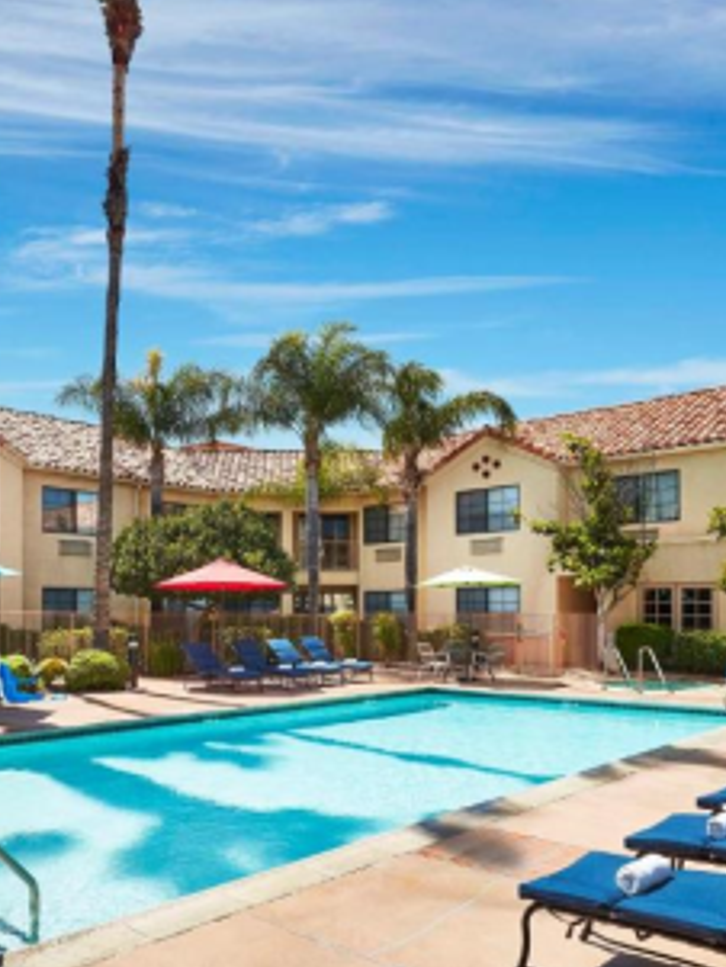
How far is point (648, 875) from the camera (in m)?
4.844
